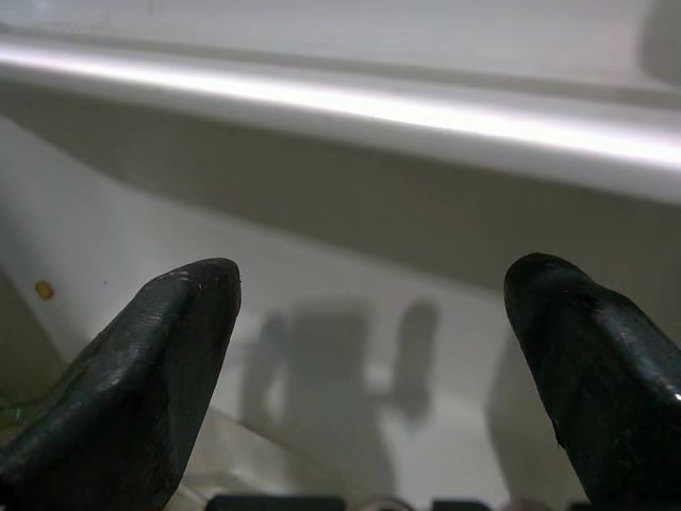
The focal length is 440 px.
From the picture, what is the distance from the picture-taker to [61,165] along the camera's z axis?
323mm

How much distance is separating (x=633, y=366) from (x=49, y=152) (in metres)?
0.367

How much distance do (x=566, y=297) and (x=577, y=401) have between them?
0.018 m

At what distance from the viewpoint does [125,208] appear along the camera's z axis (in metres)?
0.360

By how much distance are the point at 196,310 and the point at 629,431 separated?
6.9cm

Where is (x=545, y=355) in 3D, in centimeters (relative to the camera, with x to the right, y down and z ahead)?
(3.9, 1.9, 8.3)

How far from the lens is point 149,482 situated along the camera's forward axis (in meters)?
0.064

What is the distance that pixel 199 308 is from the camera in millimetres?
76

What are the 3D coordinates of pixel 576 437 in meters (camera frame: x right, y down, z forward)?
(0.040, 0.031, 0.074)

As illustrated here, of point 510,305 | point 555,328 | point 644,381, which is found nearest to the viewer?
point 644,381

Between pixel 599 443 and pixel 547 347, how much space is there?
0.019m

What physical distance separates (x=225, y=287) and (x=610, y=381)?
7.1 centimetres

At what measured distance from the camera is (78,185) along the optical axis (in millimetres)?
338

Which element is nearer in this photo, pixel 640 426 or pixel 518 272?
pixel 640 426

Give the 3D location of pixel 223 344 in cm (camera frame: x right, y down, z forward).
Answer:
(-2.6, 1.9, 9.4)

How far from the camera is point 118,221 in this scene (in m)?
0.366

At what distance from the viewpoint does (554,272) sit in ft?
0.299

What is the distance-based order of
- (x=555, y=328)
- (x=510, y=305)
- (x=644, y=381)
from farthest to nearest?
(x=510, y=305)
(x=555, y=328)
(x=644, y=381)

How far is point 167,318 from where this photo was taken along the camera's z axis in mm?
68

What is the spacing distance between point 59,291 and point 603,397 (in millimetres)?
433

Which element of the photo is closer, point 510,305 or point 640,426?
point 640,426

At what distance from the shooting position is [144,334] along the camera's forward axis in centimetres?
6.4
